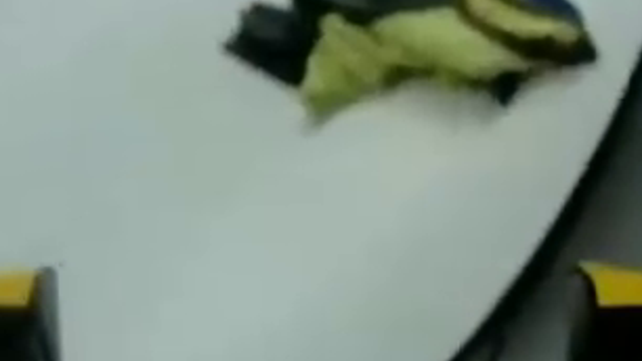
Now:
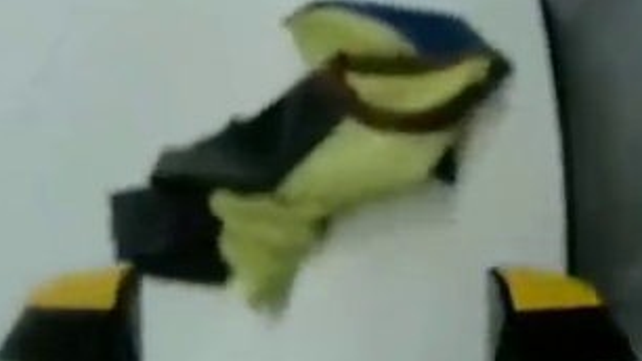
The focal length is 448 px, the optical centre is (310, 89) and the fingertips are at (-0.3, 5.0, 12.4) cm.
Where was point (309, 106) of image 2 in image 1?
out of view
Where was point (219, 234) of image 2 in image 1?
[314, 44]
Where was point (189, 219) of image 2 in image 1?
[302, 24]
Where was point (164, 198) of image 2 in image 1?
[294, 5]
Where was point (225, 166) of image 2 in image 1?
out of view
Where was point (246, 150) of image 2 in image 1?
out of view
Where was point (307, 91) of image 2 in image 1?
out of view
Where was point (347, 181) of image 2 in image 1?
[428, 45]
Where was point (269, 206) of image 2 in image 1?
[364, 39]
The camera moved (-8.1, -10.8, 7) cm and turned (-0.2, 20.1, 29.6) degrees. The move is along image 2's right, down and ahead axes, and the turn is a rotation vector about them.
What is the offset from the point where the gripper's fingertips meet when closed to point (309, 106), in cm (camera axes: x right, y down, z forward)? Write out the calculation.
Match in image 1: out of view, so can't triangulate
Depth ≈ 31.2 cm
Right of the camera = (x - centre x) × depth / focal length = (309 - 310) × 31.2 / 448 = -0.1 cm
Down from the camera = (y - centre y) × depth / focal length = (106 - 89) × 31.2 / 448 = 1.2 cm
From the fingertips = (right, down, depth) - fingertips = (-0.1, 1.2, 31.2) - (-0.3, 5.0, 12.4) = (0.2, -3.8, 18.8) cm
Would the fingertips close on that exact spot? no
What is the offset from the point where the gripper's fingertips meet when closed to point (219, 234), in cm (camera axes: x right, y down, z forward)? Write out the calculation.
Match in image 1: (314, 44)
Lens distortion: small
Corrected for the turn = (314, 44) rotated by (0.2, -20.1, -29.6) degrees = (132, 85)
Disparity in y = 85 - 234 = -149 px
Pixels from centre = 85 - 89 = -4 px
Depth = (focal length × move down - pixels from centre × move ahead) / disparity = (448 × (-10.8) - (-4) × 7) / (-149) = (-4838.4 - (-28)) / (-149) = -4810.4 / (-149) = 32.3 cm
Right of the camera ≈ -6.9 cm
Down from the camera ≈ 11.0 cm
From the fingertips = (right, down, depth) - fingertips = (-6.9, 11.0, 32.3) - (-0.3, 5.0, 12.4) = (-6.6, 6.0, 19.9) cm
Would the fingertips close on that exact spot? no
